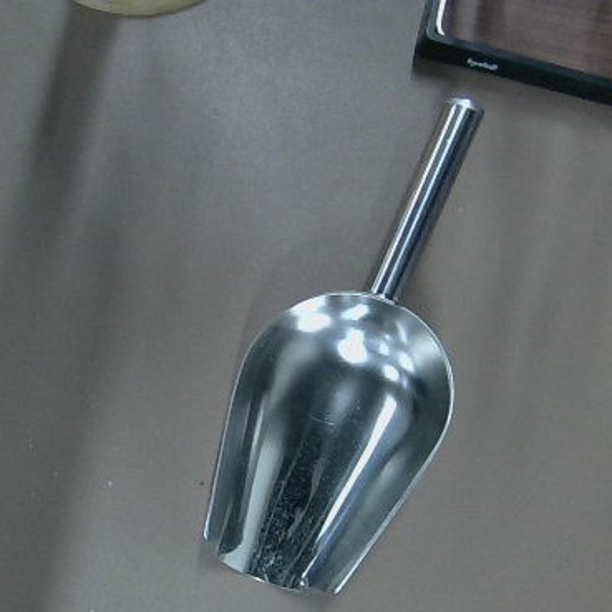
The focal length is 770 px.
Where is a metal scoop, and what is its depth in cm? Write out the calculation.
Location: (342, 402)
Edges: (302, 302), (452, 400)
Size in the image = √((452 - 302)² + (400 - 302)²) = 179 px
True size ≈ 8.1 cm
Distance = focal length · true size / size in the image = 770 · 8.1 / 179 = 34.8 cm
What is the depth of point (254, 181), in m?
0.390
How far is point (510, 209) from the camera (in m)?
0.393
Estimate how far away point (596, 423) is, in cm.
38.8
